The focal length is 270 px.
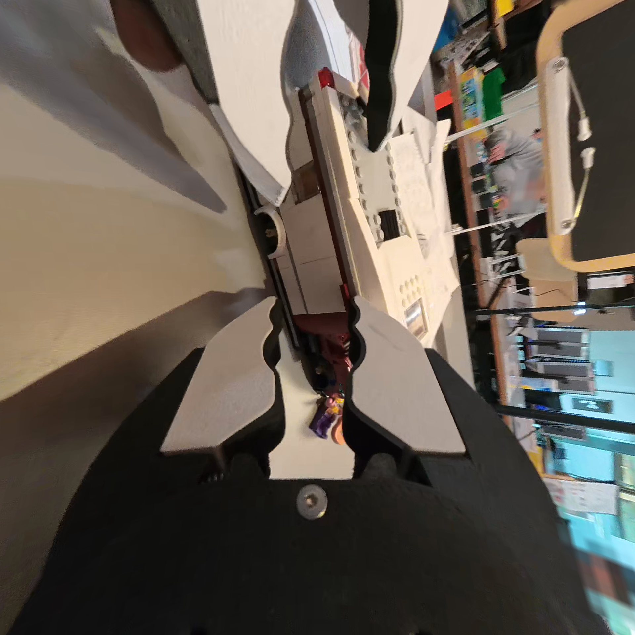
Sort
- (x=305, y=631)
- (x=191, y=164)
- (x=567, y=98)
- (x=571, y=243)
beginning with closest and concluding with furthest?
(x=305, y=631) < (x=191, y=164) < (x=567, y=98) < (x=571, y=243)

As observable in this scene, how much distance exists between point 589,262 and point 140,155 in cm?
53.5

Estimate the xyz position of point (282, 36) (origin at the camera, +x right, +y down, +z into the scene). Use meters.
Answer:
(-0.010, -0.078, 0.075)

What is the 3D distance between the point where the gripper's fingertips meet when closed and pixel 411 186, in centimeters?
28.5

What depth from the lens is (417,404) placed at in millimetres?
73

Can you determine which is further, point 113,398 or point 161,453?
point 113,398

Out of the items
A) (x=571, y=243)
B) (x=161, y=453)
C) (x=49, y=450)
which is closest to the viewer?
(x=161, y=453)

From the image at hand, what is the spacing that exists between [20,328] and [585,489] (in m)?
3.070

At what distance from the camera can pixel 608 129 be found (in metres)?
0.332

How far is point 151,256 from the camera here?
13.0 cm

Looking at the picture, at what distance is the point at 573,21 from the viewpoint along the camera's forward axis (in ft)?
1.047

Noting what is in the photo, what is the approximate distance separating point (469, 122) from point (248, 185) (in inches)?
64.79

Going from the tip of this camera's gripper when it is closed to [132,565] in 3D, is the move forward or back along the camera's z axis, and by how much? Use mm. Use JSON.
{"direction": "back", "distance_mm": 102}

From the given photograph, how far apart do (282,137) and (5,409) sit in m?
0.138

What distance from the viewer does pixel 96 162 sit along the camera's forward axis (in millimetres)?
115

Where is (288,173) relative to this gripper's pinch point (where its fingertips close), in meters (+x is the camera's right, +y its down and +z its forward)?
(-0.011, -0.051, -0.034)

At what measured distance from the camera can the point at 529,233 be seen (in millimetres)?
1914

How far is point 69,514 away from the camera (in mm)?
52

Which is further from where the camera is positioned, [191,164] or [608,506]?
[608,506]

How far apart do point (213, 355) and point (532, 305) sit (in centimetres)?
227.5

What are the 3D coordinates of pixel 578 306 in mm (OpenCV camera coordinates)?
(1197, -51, 1222)

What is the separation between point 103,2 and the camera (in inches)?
4.70

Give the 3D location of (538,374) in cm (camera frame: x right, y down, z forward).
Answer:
(178.3, 45.9, 214.5)

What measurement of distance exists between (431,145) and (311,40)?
288mm

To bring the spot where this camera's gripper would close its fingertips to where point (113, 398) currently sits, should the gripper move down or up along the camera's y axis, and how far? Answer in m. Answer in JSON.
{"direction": "down", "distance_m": 0.044}

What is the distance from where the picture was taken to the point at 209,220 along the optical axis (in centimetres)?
15.3

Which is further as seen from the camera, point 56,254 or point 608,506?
point 608,506
